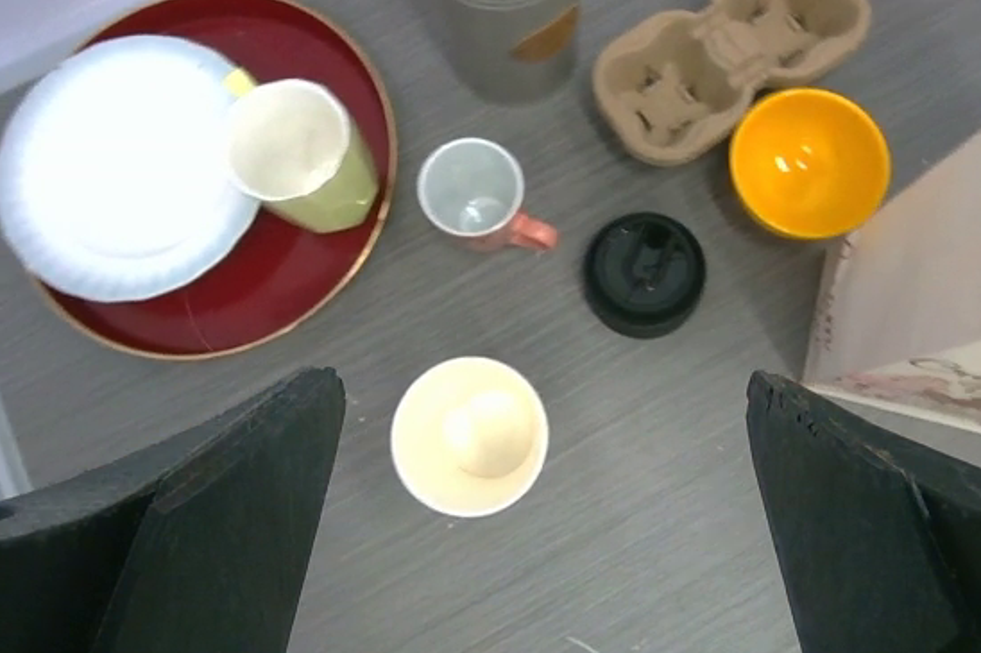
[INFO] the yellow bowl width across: 11.1 cm
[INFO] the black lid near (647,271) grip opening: 8.3 cm
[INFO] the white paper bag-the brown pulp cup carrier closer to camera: the white paper bag
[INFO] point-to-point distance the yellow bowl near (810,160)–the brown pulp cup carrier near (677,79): 12.1 cm
